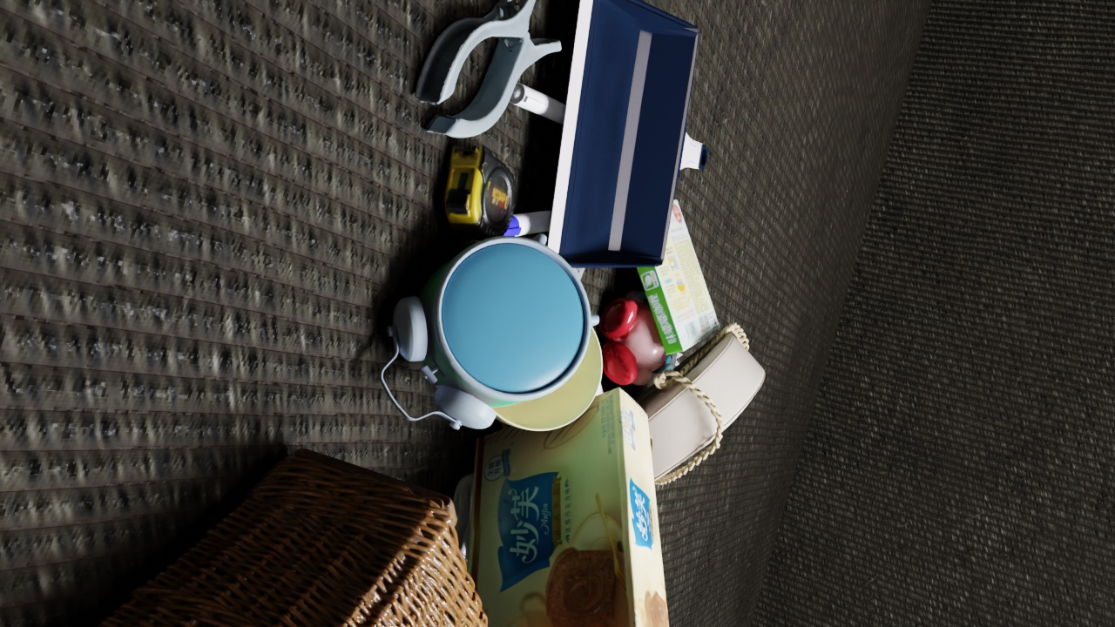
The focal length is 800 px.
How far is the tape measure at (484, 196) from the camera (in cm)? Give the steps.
Opposite edges: (483, 146), (483, 234)
Real size ≈ 6.6 cm
Size in the image = 234 - 146 = 88 px
Depth = focal length × real size / size in the image = 800 × 6.6 / 88 = 60.0 cm
